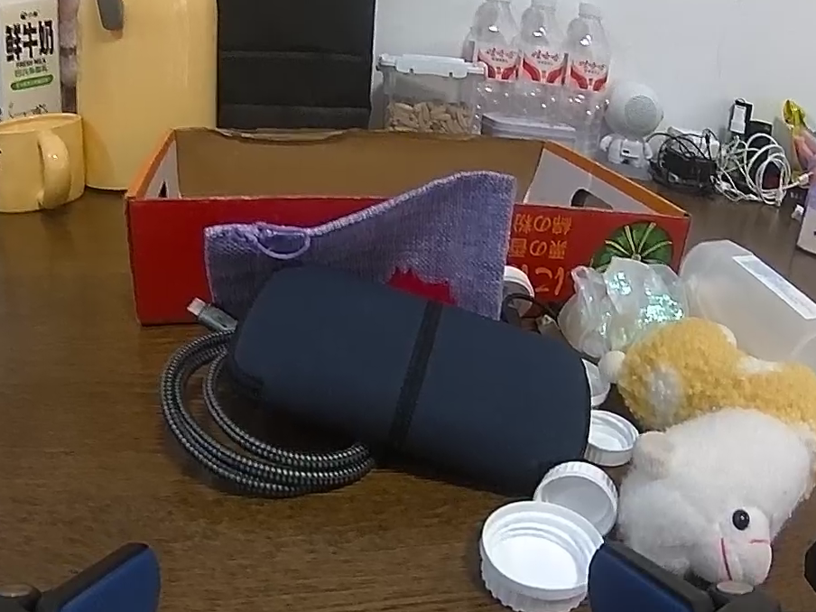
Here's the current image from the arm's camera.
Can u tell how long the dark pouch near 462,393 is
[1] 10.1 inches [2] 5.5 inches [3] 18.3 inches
[2] 5.5 inches
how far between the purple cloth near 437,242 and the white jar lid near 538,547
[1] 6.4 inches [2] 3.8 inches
[1] 6.4 inches
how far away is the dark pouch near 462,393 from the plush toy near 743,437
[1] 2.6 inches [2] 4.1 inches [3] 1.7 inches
[2] 4.1 inches
